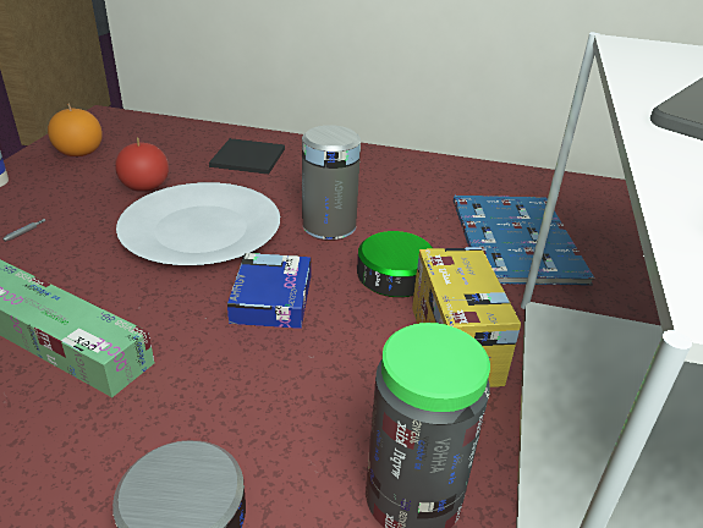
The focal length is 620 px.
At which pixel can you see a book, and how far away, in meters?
(516, 240), 0.742 meters

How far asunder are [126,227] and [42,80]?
1.933m

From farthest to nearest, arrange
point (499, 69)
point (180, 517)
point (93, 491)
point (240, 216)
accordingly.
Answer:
point (499, 69) → point (240, 216) → point (93, 491) → point (180, 517)

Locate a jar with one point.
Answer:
(426, 428)

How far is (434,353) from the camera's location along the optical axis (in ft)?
1.237

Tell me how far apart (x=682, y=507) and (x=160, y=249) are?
0.550 meters

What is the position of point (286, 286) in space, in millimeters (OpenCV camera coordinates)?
(-64, 23, 620)

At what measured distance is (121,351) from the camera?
518 millimetres

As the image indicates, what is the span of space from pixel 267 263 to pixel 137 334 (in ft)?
0.532

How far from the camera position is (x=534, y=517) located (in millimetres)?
441

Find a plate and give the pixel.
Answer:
(198, 224)

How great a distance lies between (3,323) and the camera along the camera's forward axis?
56.6 cm

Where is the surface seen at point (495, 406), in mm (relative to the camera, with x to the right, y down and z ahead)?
(125, 123, 536)

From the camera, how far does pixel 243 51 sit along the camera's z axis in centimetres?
104.2

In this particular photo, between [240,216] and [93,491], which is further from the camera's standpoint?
[240,216]

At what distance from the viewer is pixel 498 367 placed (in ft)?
1.770

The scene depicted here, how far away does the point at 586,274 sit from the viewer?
2.260ft

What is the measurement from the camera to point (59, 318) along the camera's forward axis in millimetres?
548

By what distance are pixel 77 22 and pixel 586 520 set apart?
2.710m

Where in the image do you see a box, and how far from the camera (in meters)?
(270, 291), 0.613 meters
